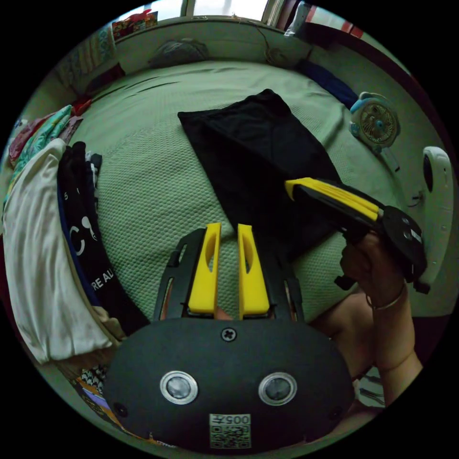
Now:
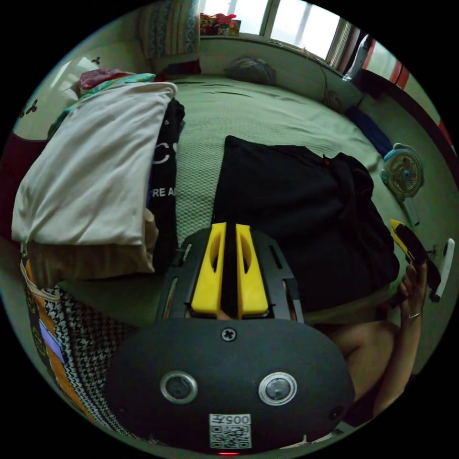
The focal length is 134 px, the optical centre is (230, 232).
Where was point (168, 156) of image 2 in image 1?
[83, 241]
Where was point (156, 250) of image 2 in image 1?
[126, 332]
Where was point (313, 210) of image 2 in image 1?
[273, 219]
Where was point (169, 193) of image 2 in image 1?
[106, 280]
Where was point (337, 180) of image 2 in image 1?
[300, 162]
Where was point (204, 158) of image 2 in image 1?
[126, 203]
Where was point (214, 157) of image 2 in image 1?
[135, 196]
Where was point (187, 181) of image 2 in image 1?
[119, 243]
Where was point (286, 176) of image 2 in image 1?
[229, 184]
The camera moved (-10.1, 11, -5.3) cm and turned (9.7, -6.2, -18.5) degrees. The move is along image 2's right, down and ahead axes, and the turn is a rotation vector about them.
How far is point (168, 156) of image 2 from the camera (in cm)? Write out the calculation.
Same point in image 1: (83, 241)
Lens distortion: too large to triangulate
Depth by eye ≈ 21.6 cm
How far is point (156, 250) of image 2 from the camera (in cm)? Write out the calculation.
Same point in image 1: (126, 332)
Lens distortion: too large to triangulate
Depth by eye ≈ 20.4 cm
